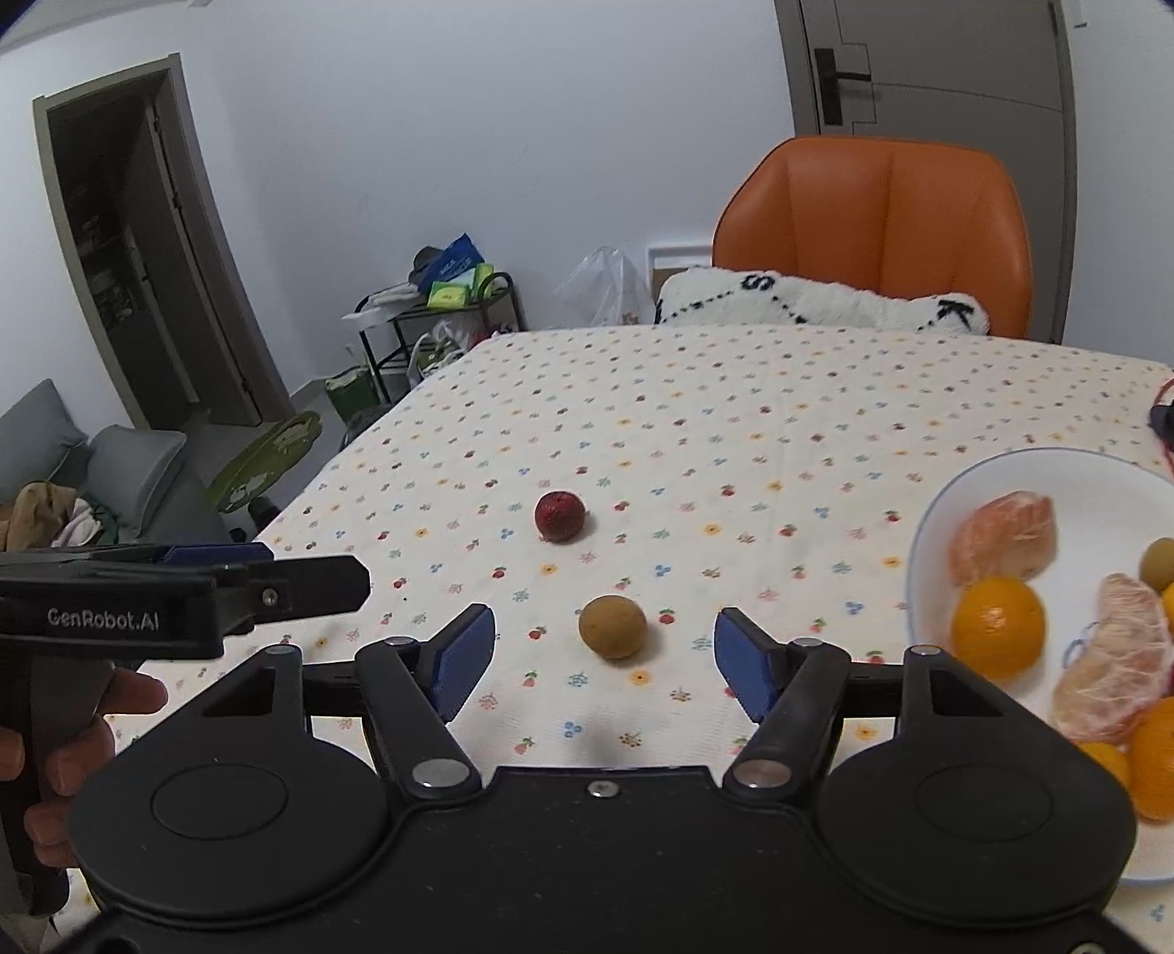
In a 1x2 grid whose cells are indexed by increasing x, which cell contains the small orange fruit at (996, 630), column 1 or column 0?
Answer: column 1
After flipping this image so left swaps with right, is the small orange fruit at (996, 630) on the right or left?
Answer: left
